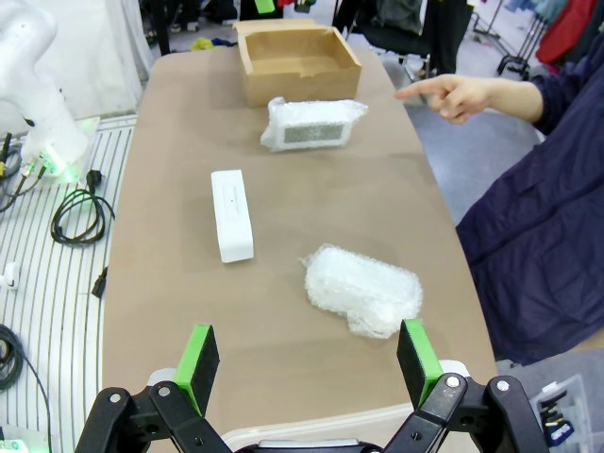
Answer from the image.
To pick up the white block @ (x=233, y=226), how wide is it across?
around 0.048 metres

